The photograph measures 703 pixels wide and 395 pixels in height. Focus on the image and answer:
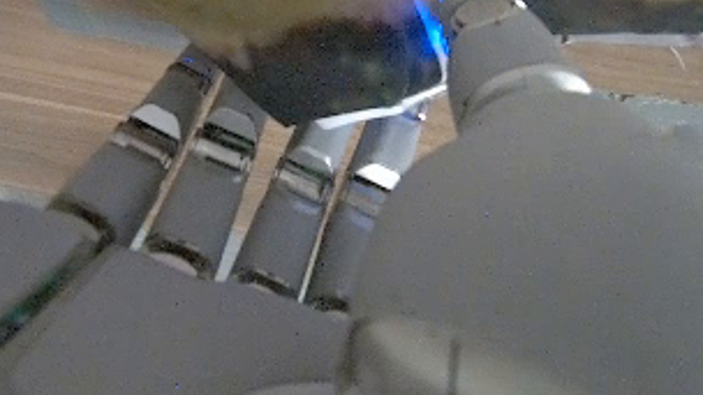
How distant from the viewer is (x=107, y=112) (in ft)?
0.91

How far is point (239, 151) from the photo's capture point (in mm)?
124

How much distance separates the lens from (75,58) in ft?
0.76

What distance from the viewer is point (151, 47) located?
216mm

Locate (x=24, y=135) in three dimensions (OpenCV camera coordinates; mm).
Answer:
(-220, -39, 322)

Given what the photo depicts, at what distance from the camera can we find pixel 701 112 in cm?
21.1

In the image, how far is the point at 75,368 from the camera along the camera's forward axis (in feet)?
0.19

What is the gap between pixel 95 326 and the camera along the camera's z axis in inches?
2.42

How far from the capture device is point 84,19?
0.672 ft

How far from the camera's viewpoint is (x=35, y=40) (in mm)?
223
